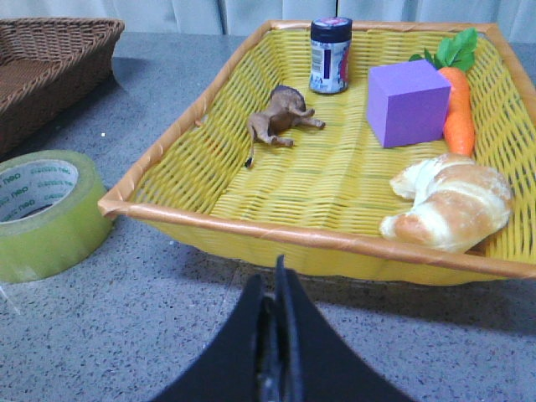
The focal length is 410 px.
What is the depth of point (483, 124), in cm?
39.4
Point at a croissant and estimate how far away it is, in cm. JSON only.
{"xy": [448, 203], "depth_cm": 27.1}
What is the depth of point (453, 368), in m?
0.248
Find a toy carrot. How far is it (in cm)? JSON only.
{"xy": [460, 110], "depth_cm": 40.4}
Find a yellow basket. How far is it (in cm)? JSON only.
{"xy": [276, 237], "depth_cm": 23.8}
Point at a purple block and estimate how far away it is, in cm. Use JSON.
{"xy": [408, 102], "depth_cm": 38.1}
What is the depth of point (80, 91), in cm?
54.6
